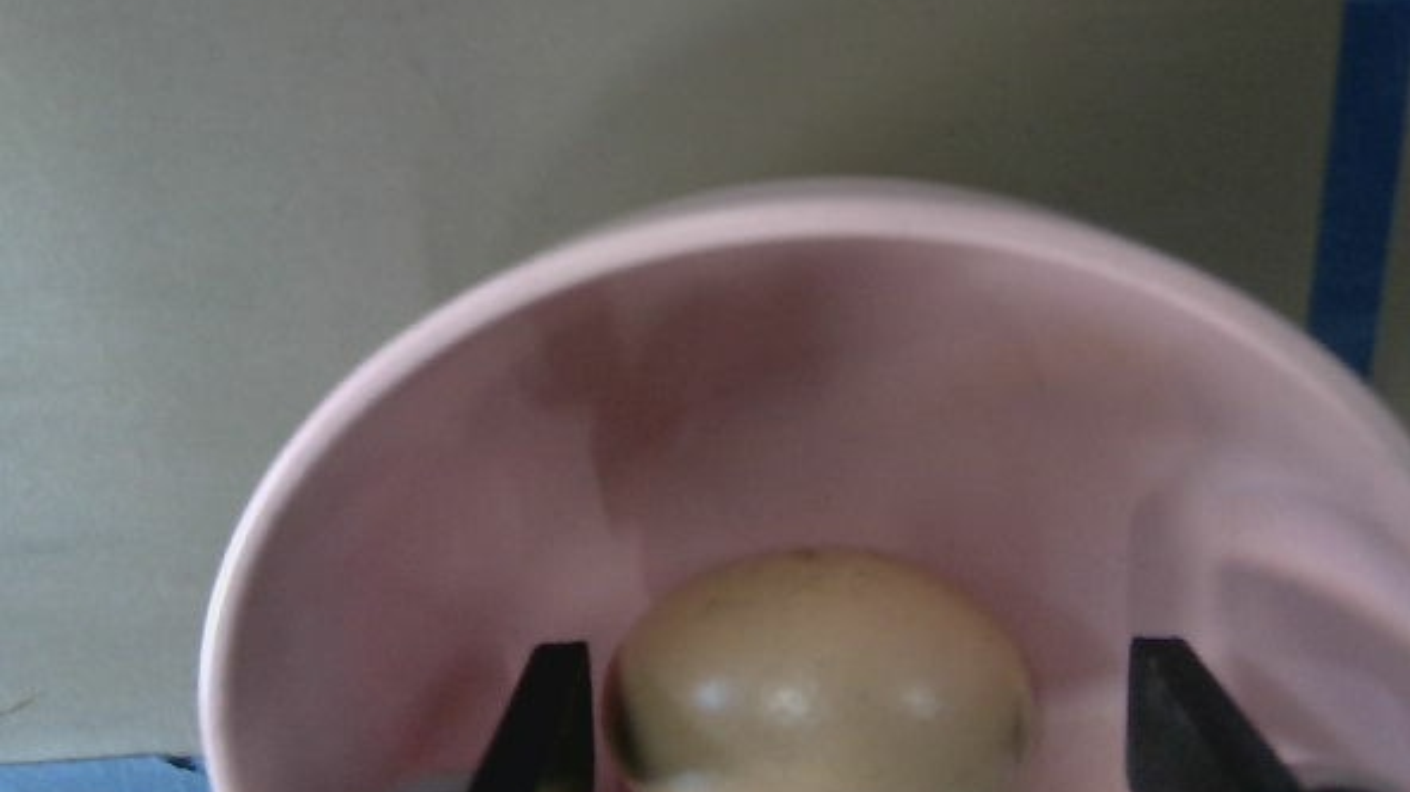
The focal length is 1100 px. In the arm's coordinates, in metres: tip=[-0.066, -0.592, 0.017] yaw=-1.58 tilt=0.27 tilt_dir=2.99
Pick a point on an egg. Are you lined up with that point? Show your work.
Egg: at (824, 697)
Spot straight below the gripper: (855, 686)
Gap right in the image: about -0.005 m
Gap up in the image: about 0.014 m
Image right, in the arm's axes = (cos(yaw), sin(yaw)) = (cos(-1.58), sin(-1.58)) = (-0.009, -1.000)
Image up, in the arm's axes = (-sin(yaw), cos(yaw)) = (1.000, -0.009)
Move = gap right * image right + gap up * image up = -0.005 * (-0.009, -1.000) + 0.014 * (1.000, -0.009) = (0.014, 0.005) m
Goal = tip + move = (-0.066, -0.592) + (0.014, 0.005) = (-0.052, -0.587) m
Distance to move = sqrt(0.014^2 + 0.005^2) = 0.015 m
Lined up (within 0.02 m)? 0.015 < 0.02, so yes
